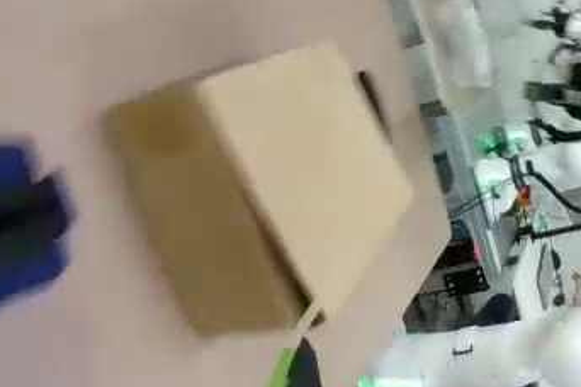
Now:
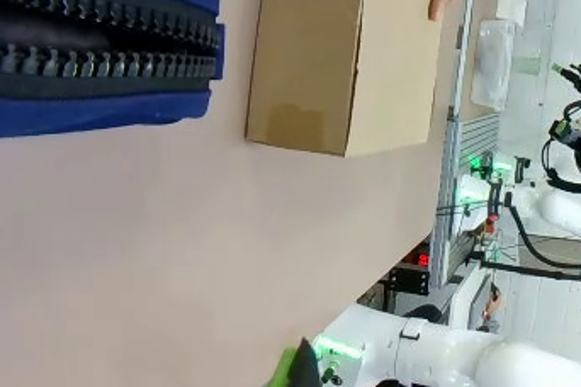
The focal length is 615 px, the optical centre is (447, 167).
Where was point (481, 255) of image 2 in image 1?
[529, 229]
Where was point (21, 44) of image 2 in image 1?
out of view
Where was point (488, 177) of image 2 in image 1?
[505, 152]
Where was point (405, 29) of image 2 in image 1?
[297, 71]
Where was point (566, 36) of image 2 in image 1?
out of view
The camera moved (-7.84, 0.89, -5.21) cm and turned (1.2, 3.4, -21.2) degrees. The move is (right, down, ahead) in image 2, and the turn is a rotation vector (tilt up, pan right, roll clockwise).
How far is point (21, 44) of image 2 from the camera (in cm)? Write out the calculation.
Same point in image 1: out of view, so can't triangulate
Depth by eye ~ 15.0 cm
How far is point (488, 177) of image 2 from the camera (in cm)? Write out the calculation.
Same point in image 1: (505, 152)
Lens distortion: small
Corrected for the turn = (505, 152) rotated by (-1.2, -3.4, 21.2) degrees = (468, 180)
Shift in x = 468 - 488 = -20 px
Pixels from centre = 468 - 447 = 21 px
Depth = (focal length * move right - pixels from centre * move ahead) / shift = (615 * (-7.84) - 21 * (-5.21)) / (-20) = (-4821.6 - (-109.41)) / (-20) = -4712.19 / (-20) = 235.6 cm
